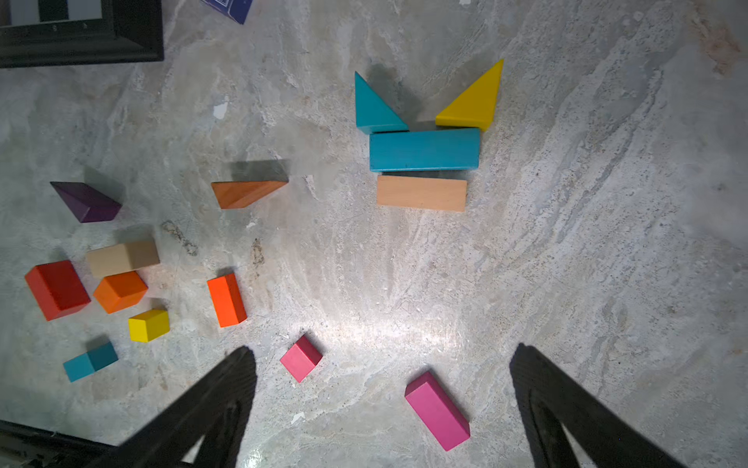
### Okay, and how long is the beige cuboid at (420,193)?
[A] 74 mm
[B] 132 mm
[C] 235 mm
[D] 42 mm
[A] 74 mm

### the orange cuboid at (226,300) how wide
29 mm.

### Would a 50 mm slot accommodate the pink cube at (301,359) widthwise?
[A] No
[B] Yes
[B] Yes

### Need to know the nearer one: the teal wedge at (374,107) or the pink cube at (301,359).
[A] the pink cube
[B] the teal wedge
[B] the teal wedge

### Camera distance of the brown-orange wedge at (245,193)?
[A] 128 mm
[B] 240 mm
[B] 240 mm

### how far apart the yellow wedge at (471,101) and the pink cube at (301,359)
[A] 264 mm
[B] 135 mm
[A] 264 mm

